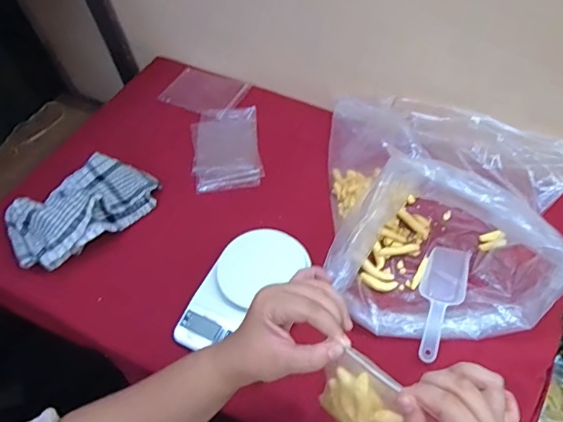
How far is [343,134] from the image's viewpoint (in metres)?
0.702

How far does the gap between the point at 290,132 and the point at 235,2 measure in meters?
0.360

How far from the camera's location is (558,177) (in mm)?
571

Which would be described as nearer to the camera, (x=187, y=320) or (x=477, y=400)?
(x=477, y=400)

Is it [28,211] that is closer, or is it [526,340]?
[526,340]

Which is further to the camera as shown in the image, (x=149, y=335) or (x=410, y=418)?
(x=149, y=335)

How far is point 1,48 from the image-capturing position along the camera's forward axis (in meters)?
1.217

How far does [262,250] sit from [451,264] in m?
0.250

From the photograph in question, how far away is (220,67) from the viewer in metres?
1.056

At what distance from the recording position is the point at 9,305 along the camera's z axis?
66.5 centimetres

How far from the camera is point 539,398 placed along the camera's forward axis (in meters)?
0.488

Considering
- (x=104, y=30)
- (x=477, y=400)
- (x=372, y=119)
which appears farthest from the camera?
(x=104, y=30)

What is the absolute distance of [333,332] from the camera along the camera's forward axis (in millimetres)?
342

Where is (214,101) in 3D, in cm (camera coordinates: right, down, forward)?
(-12.1, -20.0, 82.4)

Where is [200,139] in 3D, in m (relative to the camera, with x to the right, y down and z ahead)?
(-0.134, -0.121, 0.760)

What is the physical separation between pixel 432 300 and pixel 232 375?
0.286 metres

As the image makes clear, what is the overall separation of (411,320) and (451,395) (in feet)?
0.802

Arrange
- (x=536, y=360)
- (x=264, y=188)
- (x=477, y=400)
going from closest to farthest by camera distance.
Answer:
(x=477, y=400), (x=536, y=360), (x=264, y=188)

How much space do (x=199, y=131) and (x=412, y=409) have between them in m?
0.582

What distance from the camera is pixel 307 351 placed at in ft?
1.108

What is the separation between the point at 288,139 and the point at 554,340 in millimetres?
495

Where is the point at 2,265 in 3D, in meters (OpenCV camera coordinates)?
(-0.377, 0.074, 0.633)

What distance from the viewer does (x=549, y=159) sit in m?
0.590
